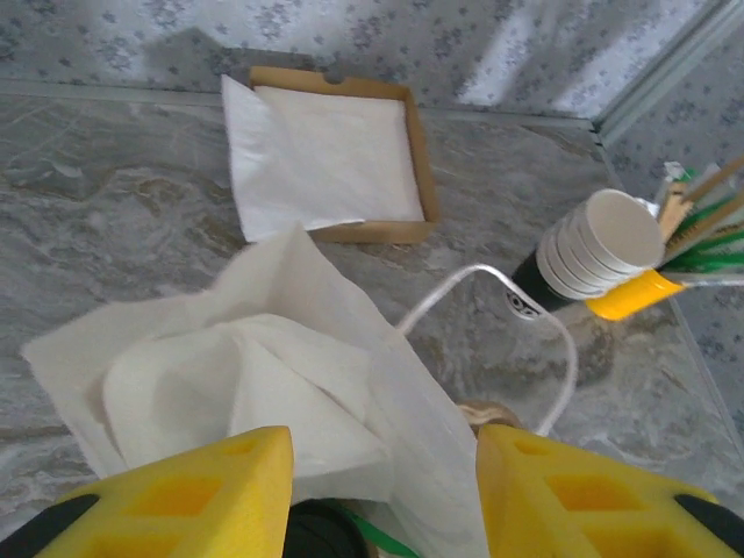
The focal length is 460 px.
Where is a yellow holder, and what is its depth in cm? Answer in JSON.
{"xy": [634, 293], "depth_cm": 55.7}
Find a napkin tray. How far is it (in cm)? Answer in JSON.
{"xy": [337, 157], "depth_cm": 56.7}
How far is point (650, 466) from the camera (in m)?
0.543
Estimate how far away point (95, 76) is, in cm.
54.8
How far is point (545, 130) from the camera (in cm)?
75.0
